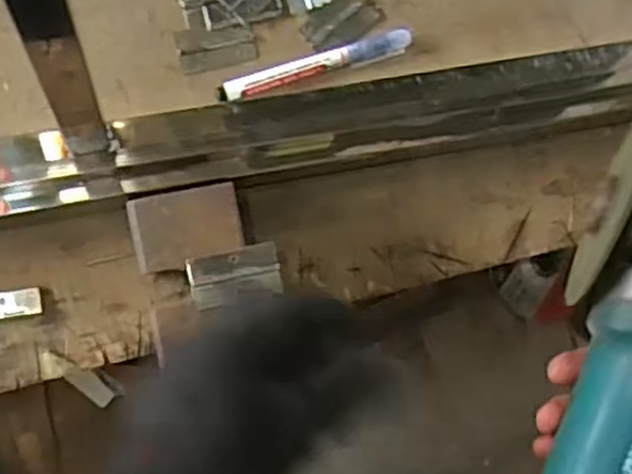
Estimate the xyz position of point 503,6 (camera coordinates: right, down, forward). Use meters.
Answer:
(0.132, -0.163, 0.568)

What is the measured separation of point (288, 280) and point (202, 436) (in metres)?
0.221

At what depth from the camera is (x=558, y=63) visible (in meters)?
0.545

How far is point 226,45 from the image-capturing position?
52.9 centimetres

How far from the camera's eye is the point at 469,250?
554 mm

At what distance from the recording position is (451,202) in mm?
558

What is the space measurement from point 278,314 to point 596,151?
12.65 inches

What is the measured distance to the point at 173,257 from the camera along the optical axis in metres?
0.455

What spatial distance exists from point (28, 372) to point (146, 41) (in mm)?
232

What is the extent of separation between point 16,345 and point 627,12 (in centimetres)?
48.7

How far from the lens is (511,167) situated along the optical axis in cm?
56.4

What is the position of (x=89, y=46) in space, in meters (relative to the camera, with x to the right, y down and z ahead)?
(-0.151, -0.127, 0.515)

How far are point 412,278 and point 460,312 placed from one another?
14.0cm

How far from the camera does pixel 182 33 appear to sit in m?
0.528

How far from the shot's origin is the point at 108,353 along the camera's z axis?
0.504 metres

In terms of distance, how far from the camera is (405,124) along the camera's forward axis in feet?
1.691

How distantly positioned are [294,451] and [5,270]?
257 millimetres

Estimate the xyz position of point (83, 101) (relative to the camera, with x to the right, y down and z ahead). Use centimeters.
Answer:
(-12.0, -7.0, 40.1)
